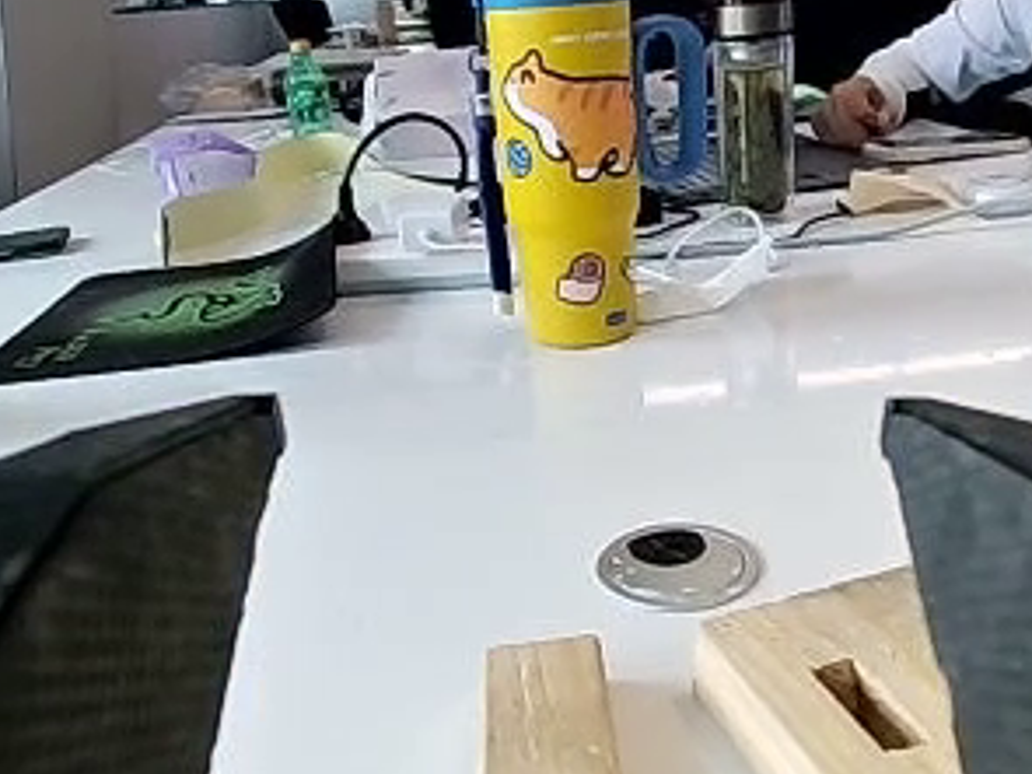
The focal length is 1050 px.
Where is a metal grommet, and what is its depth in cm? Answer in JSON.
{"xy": [690, 569], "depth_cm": 37.4}
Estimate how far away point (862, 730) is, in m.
0.26
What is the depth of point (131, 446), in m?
0.08
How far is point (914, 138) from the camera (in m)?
1.18
